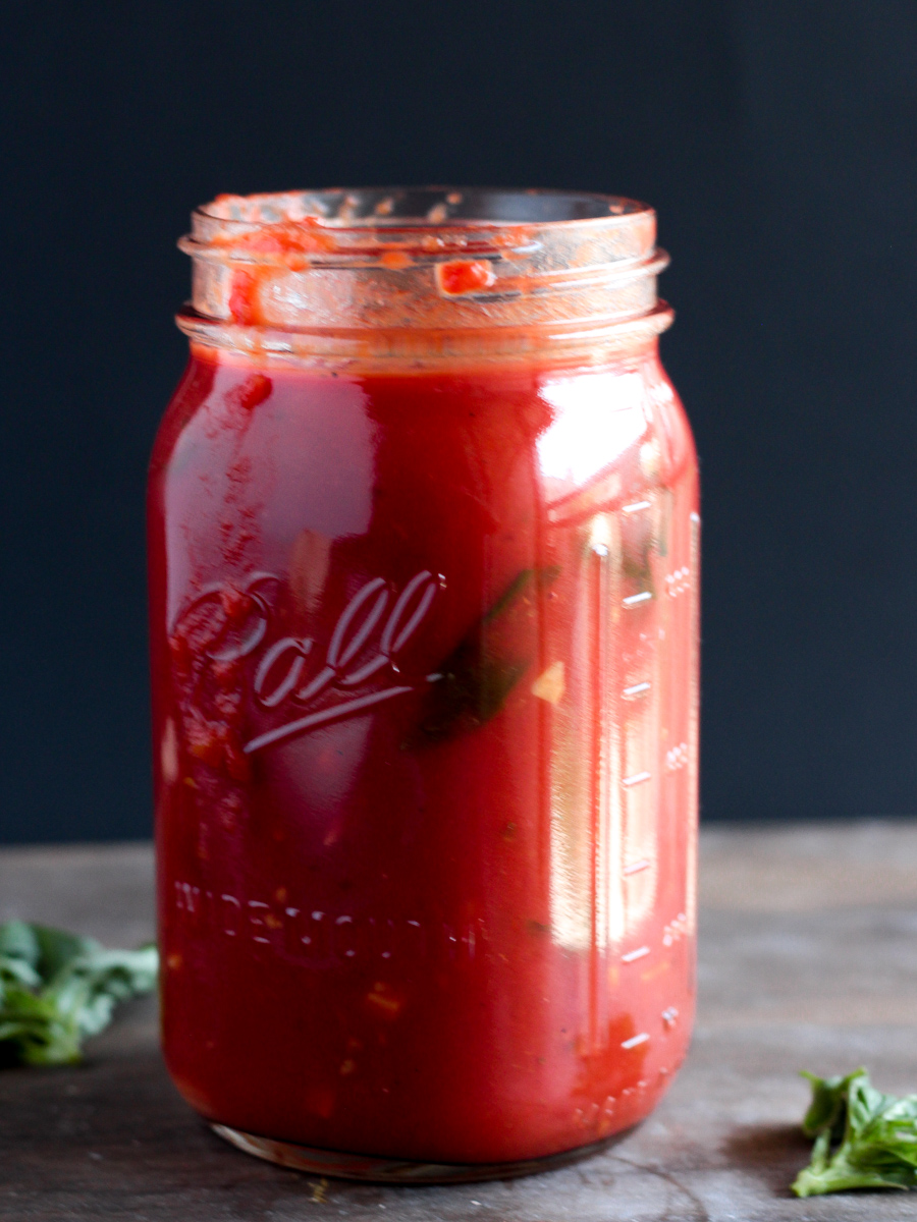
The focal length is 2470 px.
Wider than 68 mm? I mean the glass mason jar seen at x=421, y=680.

Yes.

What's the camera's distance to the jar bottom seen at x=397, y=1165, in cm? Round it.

About 44 cm.

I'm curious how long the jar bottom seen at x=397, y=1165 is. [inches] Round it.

About 3 in.

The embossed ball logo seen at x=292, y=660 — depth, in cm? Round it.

About 43 cm.

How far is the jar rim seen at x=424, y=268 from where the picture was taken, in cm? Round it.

About 41 cm.

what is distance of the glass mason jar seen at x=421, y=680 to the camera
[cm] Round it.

About 42 cm.

